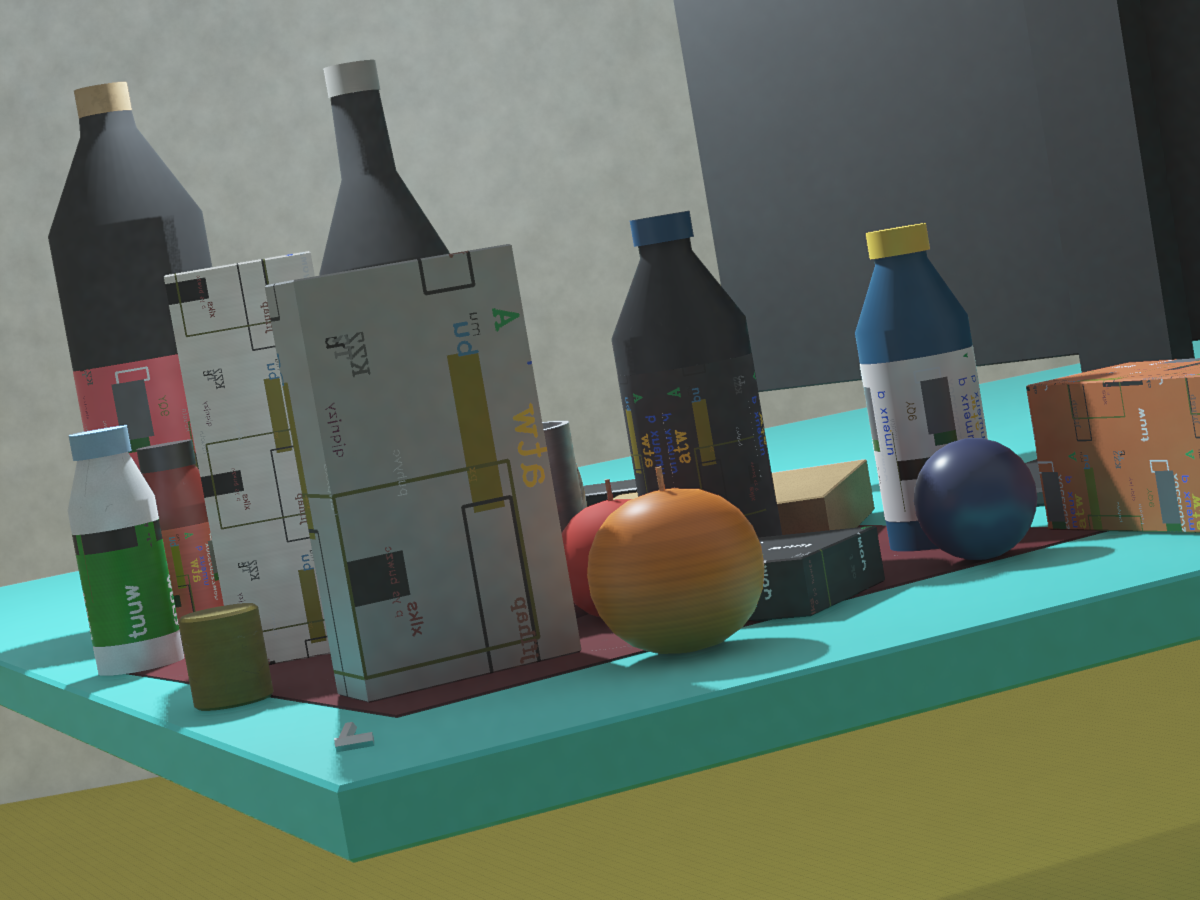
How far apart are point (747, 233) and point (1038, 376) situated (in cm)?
76.1

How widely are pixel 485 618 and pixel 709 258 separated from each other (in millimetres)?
3487

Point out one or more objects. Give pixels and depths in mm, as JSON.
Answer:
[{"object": "ball", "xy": [975, 499], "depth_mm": 1202}, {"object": "bottle", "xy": [913, 373], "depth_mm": 1287}]

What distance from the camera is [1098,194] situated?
1.407m

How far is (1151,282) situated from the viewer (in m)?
1.395

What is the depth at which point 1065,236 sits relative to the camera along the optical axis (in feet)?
4.670

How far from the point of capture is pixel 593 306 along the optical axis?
15.070 feet

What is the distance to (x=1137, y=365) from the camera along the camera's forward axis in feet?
4.234

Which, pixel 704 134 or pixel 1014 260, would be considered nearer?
pixel 1014 260

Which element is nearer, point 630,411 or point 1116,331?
point 630,411

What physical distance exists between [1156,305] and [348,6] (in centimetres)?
330.0

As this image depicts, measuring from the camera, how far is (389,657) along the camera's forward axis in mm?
1121

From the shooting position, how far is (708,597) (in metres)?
1.076

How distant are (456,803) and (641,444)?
35.4 centimetres

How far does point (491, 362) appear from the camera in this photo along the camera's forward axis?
1141 millimetres

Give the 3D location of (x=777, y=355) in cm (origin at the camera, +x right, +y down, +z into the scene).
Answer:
(10.7, -5.7, 159.2)

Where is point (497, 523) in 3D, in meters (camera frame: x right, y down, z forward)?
(-0.044, 0.032, 1.142)

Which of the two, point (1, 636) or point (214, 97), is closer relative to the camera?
point (1, 636)
